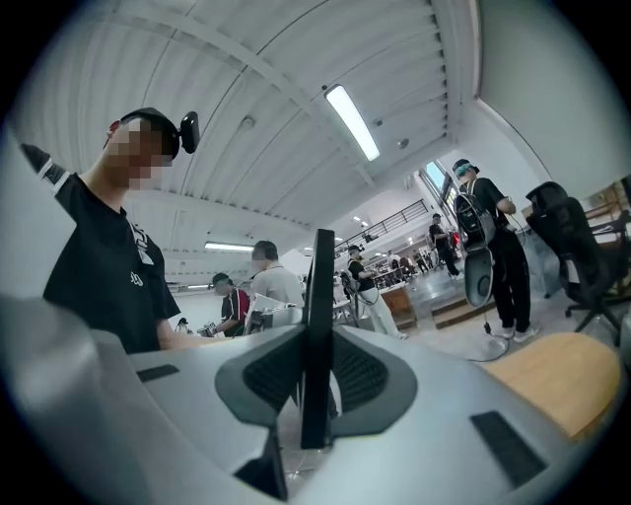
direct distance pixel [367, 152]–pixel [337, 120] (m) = 0.5
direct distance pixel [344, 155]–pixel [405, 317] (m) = 2.8
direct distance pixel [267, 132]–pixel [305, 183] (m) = 1.1
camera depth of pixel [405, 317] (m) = 2.2
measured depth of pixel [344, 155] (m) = 2.0
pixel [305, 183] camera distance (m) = 2.3
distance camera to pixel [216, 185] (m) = 1.7
